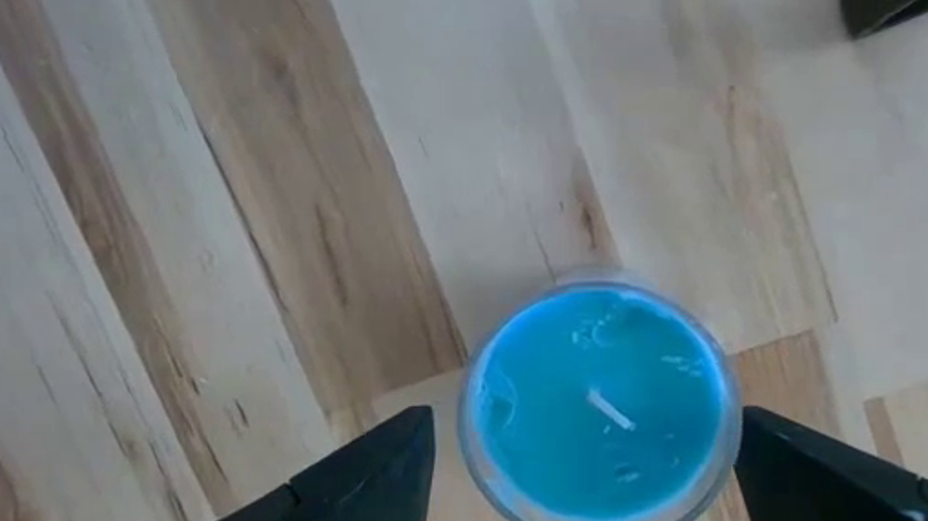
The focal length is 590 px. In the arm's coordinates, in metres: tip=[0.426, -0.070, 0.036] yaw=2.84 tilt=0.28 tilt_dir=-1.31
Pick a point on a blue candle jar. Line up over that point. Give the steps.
Blue candle jar: at (606, 487)
Going straight down, the gripper lands at: (604, 379)
Gap right in the picture ~ 0.002 m
Gap up in the picture ~ -0.013 m
Picture right, in the arm's axes = (cos(yaw), sin(yaw)) = (cos(2.84), sin(2.84)) = (-0.955, 0.297)
Picture up, in the arm's axes = (-sin(yaw), cos(yaw)) = (-0.297, -0.955)
Move = gap right * picture right + gap up * picture up = 0.002 * (-0.955, 0.297) + (-0.013) * (-0.297, -0.955) = (0.002, 0.013) m
Target = tip + move = (0.426, -0.070) + (0.002, 0.013) = (0.428, -0.057) m
Distance to move = sqrt(0.002**2 + 0.013**2) = 0.013 m
Lined up before the move (within 0.02 m)? 0.013 < 0.02, so yes
